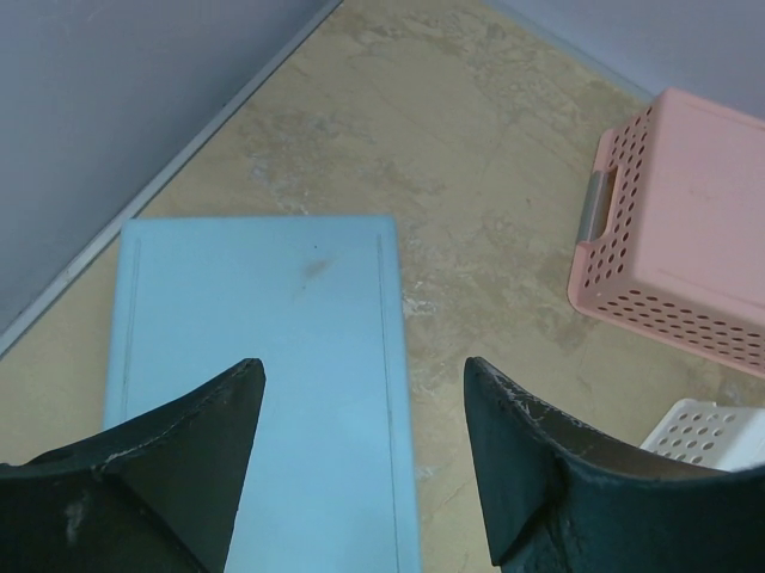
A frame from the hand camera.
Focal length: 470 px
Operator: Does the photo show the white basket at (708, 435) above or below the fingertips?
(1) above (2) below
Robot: 2
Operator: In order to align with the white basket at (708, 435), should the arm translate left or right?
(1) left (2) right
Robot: 2
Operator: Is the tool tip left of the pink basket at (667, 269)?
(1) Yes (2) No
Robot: 1
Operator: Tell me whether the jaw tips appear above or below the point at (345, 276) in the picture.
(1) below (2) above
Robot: 1
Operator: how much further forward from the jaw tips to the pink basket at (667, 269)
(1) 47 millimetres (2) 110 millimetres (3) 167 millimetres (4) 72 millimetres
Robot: 3
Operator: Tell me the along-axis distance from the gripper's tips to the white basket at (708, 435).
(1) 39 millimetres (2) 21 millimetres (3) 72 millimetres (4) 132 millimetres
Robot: 3
